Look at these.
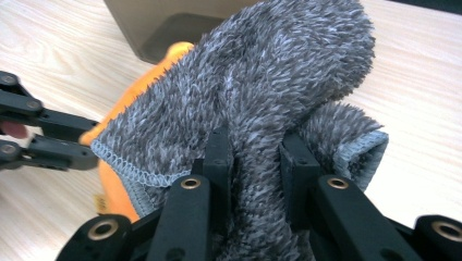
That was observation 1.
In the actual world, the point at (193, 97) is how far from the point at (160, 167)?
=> Straight line: 3.1 cm.
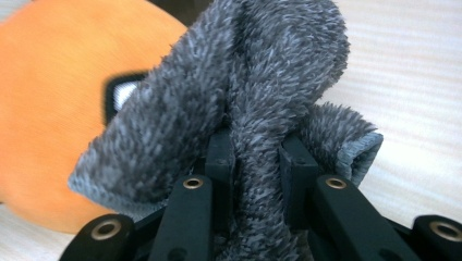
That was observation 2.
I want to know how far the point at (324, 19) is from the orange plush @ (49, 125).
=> Approximately 13.3 cm.
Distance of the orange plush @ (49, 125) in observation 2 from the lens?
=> Depth: 11.2 cm.
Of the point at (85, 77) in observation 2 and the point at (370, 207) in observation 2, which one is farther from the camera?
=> That would be the point at (85, 77) in observation 2.
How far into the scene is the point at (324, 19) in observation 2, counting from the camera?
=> That's 9.8 cm.
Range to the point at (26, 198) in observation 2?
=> I'd estimate 10.9 cm.
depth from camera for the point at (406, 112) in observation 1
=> Roughly 24.7 cm from the viewpoint.
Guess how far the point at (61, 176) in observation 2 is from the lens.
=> I'd estimate 9.9 cm.
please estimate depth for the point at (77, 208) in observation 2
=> Looks like 9.2 cm.
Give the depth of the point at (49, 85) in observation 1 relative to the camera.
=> The camera is 29.0 cm from the point at (49, 85) in observation 1.
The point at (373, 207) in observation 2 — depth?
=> I'd say 6.2 cm.
